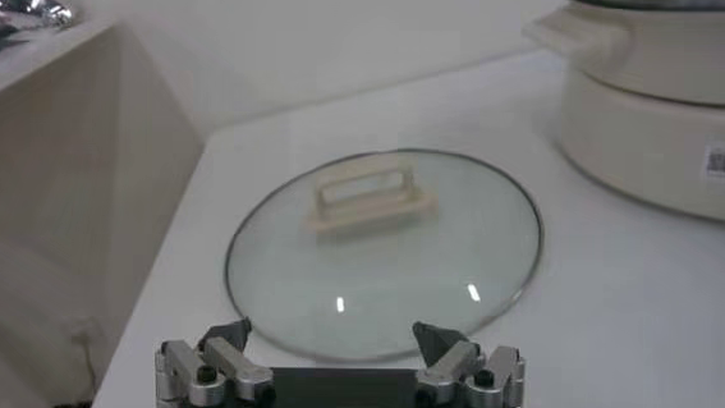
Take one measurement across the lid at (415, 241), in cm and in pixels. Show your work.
True size ≈ 26.9 cm
Edge pixels: (234, 302), (532, 203)
Size in the image = √((532 − 234)² + (302 − 203)²) = 314 px
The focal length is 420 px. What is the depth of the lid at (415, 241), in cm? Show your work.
Depth = focal length × true size ÷ size in the image = 420 × 26.9 ÷ 314 = 36.0 cm
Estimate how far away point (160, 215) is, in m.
0.808
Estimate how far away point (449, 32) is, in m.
0.616
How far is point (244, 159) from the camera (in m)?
0.580
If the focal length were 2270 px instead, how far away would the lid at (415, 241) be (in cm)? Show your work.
Depth = focal length × true size ÷ size in the image = 2270 × 26.9 ÷ 314 = 194.5 cm
